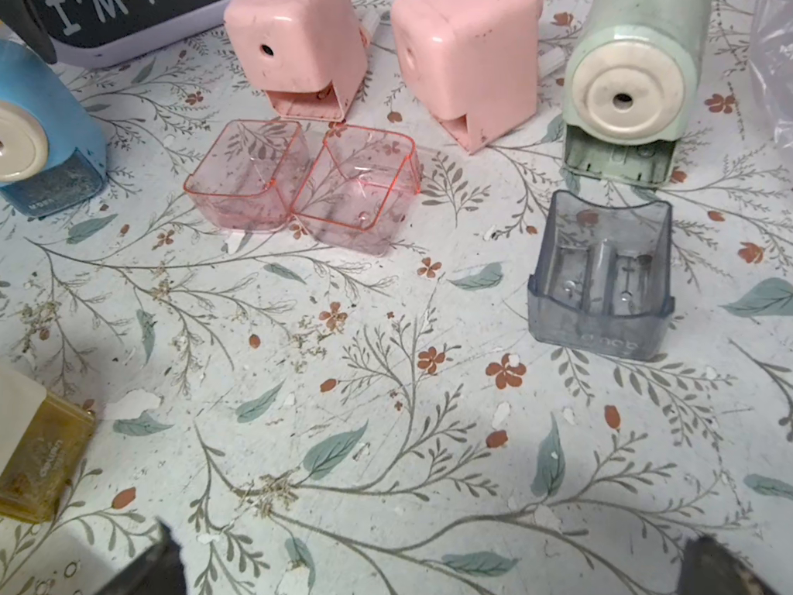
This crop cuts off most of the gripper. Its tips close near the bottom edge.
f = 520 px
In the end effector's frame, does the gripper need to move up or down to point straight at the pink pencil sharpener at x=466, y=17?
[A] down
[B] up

[B] up

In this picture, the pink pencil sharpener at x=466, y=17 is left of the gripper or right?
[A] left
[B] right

[B] right

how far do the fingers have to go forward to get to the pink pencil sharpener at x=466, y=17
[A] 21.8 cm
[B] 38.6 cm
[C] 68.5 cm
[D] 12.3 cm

[A] 21.8 cm

